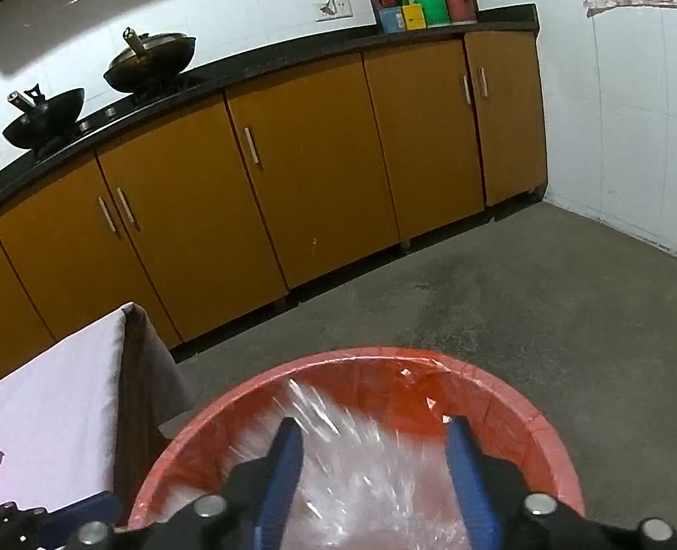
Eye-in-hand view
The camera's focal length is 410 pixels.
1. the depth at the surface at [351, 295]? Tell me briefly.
Roughly 1318 mm from the viewpoint.
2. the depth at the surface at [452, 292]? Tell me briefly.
Roughly 1197 mm from the viewpoint.
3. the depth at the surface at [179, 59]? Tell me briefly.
Roughly 1107 mm from the viewpoint.
